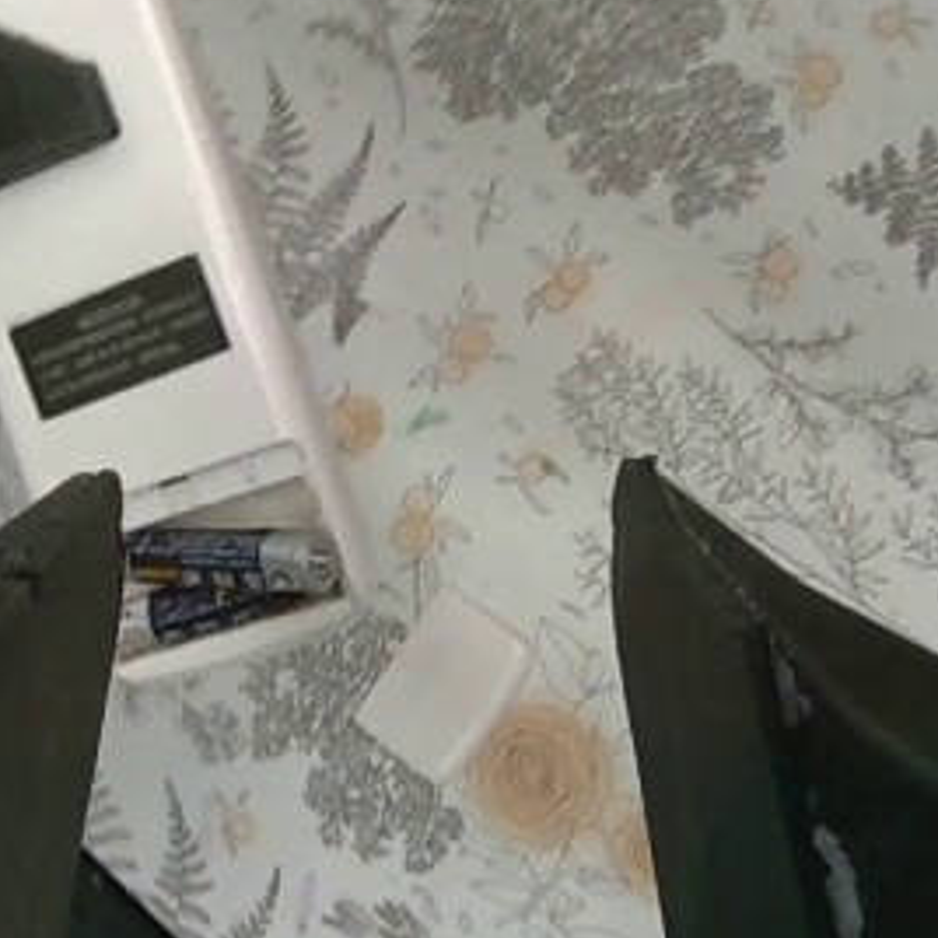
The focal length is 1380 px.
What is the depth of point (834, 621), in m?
0.100
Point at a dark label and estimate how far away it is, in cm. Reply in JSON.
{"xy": [148, 327], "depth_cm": 23.0}
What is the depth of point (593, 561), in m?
0.402
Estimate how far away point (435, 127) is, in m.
0.435
